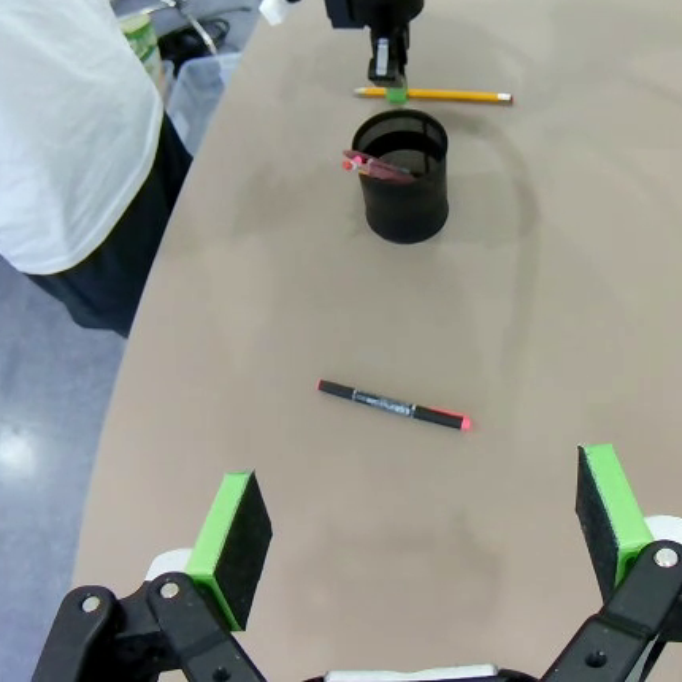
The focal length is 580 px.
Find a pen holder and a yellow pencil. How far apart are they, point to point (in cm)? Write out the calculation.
Pen holder: pixel (406, 213), depth ≈ 50.7 cm
Yellow pencil: pixel (467, 95), depth ≈ 61.3 cm
Gap in the image plane ≈ 16.9 cm
Depth gap = 61.3 - 50.7 = 10.6 cm
Total distance = √(gap in the image plane² + depth gap²) = √(16.9² + 10.6²) = 19.9 cm
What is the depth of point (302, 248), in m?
0.556
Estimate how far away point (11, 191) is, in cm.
51.5
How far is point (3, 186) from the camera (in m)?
0.505
